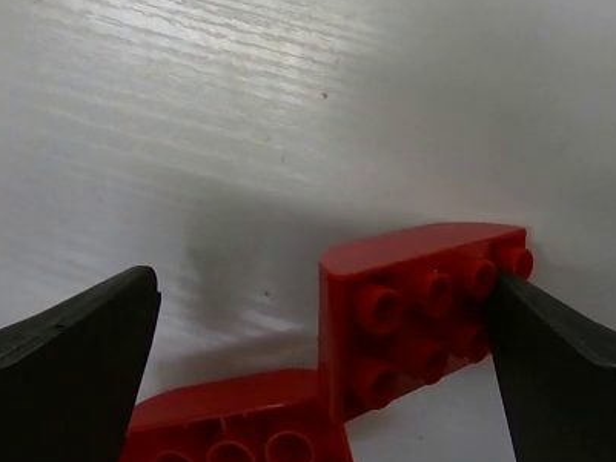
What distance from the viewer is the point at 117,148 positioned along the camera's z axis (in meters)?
0.164

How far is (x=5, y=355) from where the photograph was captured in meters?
0.093

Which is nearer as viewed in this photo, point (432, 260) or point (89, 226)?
point (432, 260)

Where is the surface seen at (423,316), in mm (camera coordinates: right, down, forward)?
(26, 19, 134)

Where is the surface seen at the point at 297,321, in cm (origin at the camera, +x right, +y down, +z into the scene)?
(-0.3, 2.5, 16.9)

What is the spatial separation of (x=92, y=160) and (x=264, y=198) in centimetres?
4.8

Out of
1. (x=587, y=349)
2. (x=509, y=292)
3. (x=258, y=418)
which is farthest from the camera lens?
(x=258, y=418)

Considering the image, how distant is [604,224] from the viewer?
0.499ft

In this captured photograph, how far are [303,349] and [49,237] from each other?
0.078m

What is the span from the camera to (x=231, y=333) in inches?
6.80

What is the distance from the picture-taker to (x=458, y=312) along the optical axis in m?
0.138

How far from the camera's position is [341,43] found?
150 millimetres

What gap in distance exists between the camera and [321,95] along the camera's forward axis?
15.4cm

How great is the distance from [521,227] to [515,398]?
1.79 inches

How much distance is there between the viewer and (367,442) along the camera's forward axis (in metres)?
0.176

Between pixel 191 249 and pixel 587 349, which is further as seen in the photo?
pixel 191 249

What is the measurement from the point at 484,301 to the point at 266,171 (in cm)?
6.5

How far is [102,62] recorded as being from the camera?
0.159 meters

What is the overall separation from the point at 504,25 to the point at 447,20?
0.014 meters

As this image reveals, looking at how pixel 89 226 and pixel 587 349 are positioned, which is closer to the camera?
pixel 587 349

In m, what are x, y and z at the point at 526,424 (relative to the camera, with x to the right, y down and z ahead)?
(0.042, 0.037, 0.115)

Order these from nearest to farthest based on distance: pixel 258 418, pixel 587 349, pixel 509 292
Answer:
pixel 587 349 < pixel 509 292 < pixel 258 418

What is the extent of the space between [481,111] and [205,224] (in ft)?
0.259
